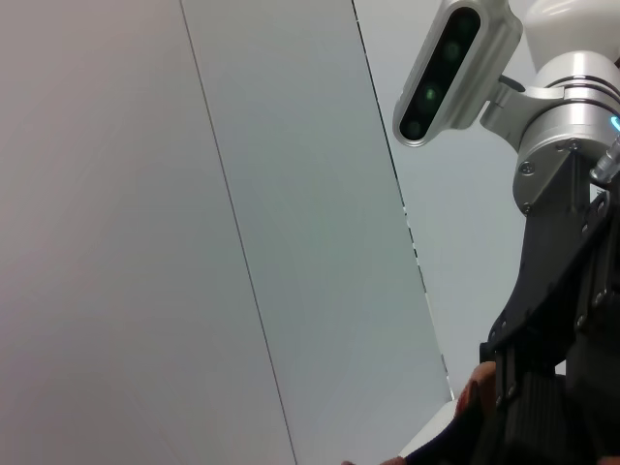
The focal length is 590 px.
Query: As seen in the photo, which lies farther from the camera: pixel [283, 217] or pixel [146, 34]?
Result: pixel [283, 217]
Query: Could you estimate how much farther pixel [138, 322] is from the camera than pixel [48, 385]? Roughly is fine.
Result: around 7 cm
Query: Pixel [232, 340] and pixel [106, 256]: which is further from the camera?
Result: pixel [232, 340]
